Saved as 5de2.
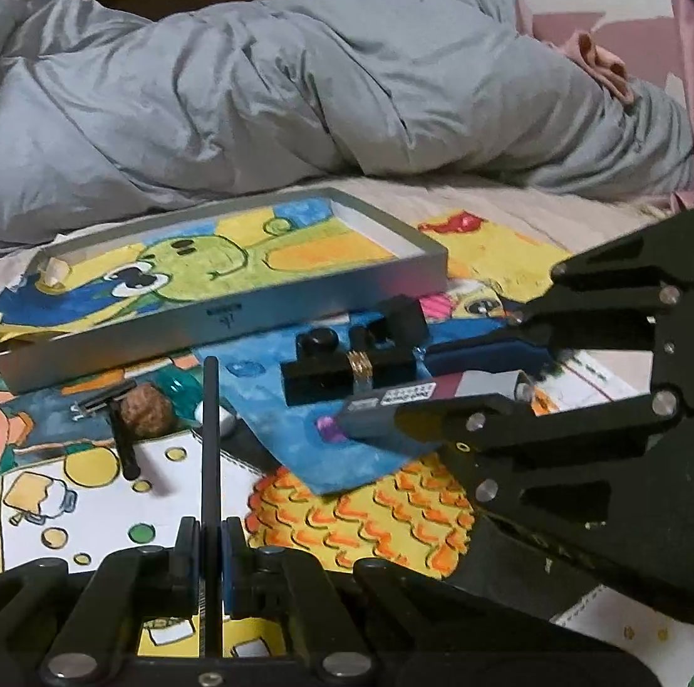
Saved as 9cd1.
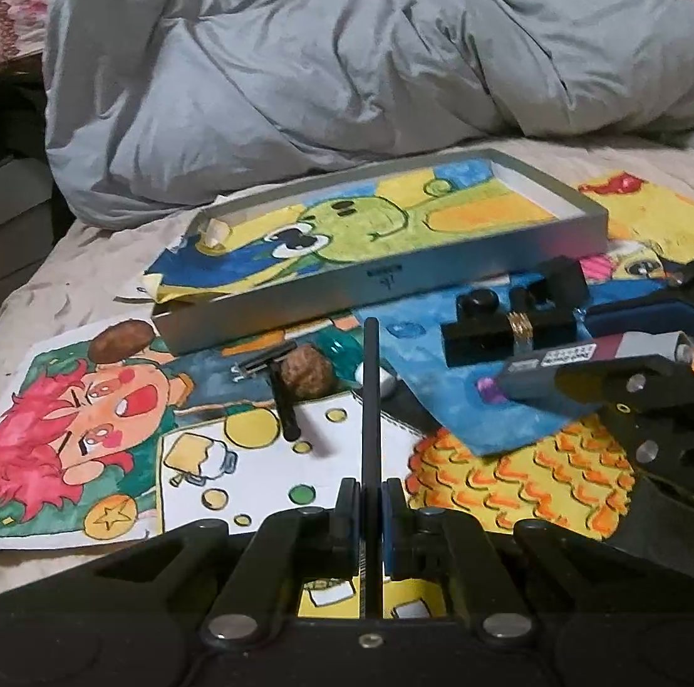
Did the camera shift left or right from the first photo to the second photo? left
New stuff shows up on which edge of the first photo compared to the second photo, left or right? right
